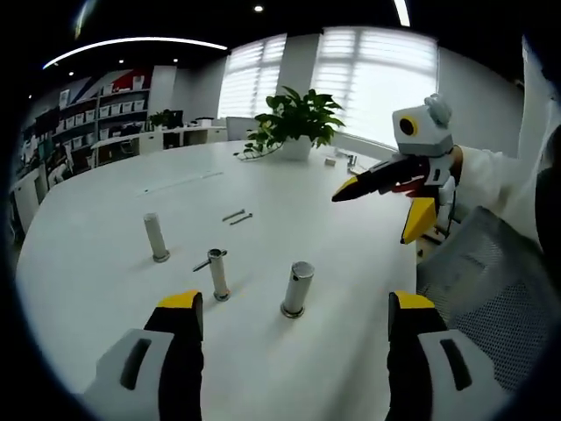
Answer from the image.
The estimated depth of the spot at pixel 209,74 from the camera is three thousand three hundred twenty millimetres.
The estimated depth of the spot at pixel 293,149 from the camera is eight hundred thirteen millimetres.
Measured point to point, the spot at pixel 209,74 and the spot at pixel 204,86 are three hundred thirty-seven millimetres apart.
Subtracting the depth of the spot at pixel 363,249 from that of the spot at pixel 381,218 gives one hundred twenty-five millimetres.
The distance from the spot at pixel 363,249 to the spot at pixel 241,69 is four thousand eighty-five millimetres.
